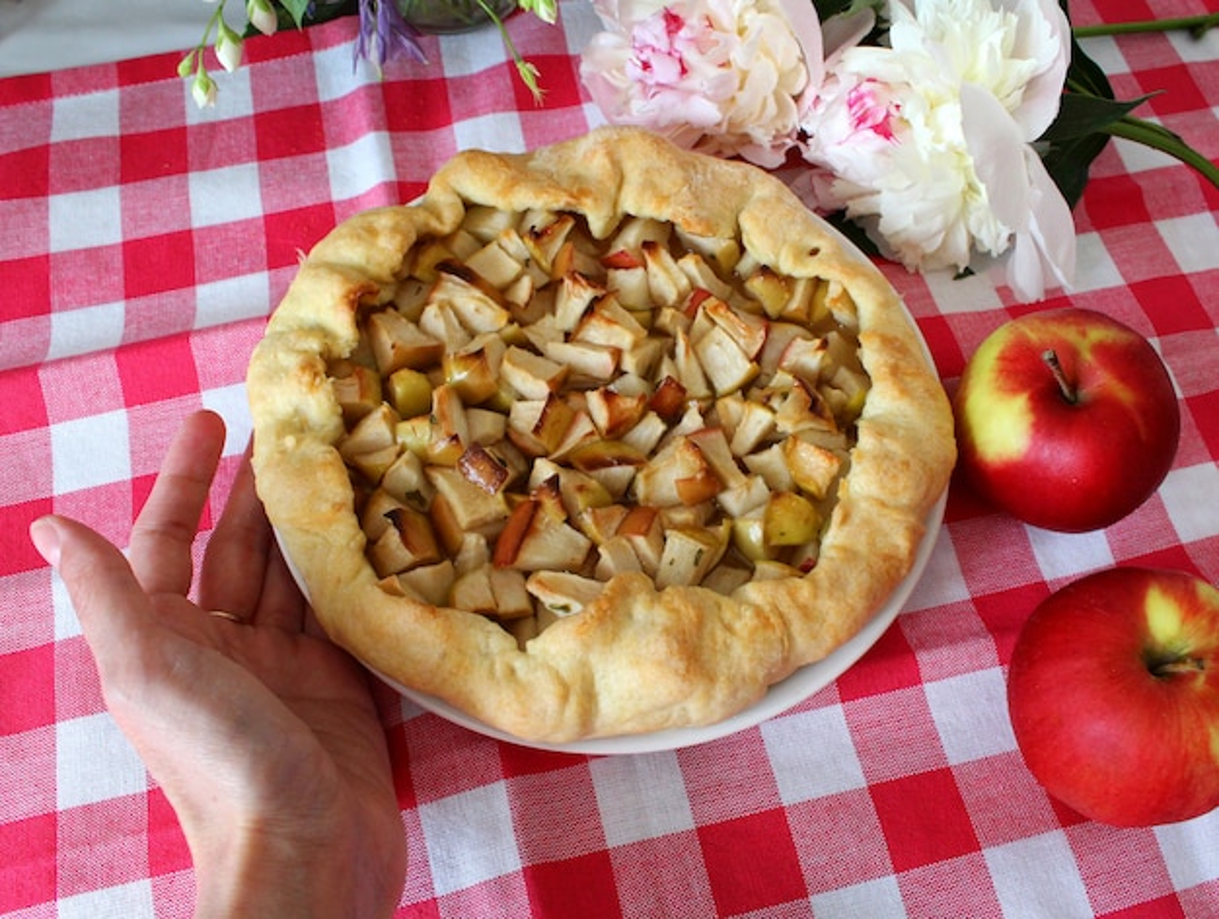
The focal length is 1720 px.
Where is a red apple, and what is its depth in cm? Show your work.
Position in the image: (1066, 419)
Edge pixels: (964, 372), (1169, 468)
Size in the image = √((1169 - 964)² + (468 - 372)²) = 226 px
True size ≈ 8.2 cm
Depth = focal length × true size / size in the image = 1720 × 8.2 / 226 = 62.4 cm
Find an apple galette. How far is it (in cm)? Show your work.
Position in the image: (594, 439)
Edge pixels: (256, 427), (951, 444)
Size in the image = √((951 - 256)² + (444 - 427)²) = 695 px
True size ≈ 24.9 cm
Depth = focal length × true size / size in the image = 1720 × 24.9 / 695 = 61.6 cm
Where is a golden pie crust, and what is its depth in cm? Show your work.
Position in the image: (627, 620)
Edge pixels: (254, 415), (931, 503)
Size in the image = √((931 - 254)² + (503 - 415)²) = 683 px
True size ≈ 23.5 cm
Depth = focal length × true size / size in the image = 1720 × 23.5 / 683 = 59.2 cm
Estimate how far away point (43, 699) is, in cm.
62.0
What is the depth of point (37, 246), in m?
0.732
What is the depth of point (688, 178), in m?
0.662
